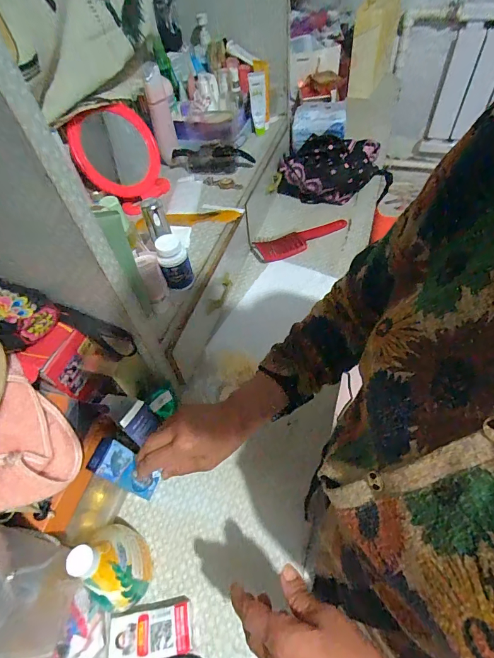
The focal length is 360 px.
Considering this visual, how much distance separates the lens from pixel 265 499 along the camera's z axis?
53.5cm

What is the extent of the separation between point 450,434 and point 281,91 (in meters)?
1.010

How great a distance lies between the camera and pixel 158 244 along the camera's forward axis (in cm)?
53.7

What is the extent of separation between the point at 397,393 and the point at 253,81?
830 mm

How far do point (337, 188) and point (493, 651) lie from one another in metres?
0.937

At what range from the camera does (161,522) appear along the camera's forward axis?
539 millimetres

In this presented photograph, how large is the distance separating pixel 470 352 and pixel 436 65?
2041 mm

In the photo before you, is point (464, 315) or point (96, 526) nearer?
point (464, 315)

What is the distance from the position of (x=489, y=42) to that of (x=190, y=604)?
1.988 meters

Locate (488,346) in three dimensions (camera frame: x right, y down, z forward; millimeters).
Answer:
(132, 9, 194)

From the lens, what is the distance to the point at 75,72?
78.2cm

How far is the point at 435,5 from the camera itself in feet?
4.985

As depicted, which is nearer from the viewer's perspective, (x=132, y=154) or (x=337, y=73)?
(x=132, y=154)

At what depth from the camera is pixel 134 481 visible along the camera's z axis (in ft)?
1.690

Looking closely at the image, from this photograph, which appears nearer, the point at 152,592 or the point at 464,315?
the point at 464,315

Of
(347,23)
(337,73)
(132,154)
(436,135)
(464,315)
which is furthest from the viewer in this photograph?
(436,135)

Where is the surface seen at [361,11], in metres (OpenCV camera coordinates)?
(0.424, -1.178, 1.340)

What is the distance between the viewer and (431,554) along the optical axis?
204 mm

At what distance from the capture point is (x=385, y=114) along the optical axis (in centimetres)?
164.7

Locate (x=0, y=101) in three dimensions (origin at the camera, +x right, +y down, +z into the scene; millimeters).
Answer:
(-173, -160, 253)

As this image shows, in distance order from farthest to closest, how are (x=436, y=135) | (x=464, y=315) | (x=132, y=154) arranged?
1. (x=436, y=135)
2. (x=132, y=154)
3. (x=464, y=315)

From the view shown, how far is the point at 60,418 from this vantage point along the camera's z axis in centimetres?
44.2

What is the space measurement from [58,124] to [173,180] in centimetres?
25.8
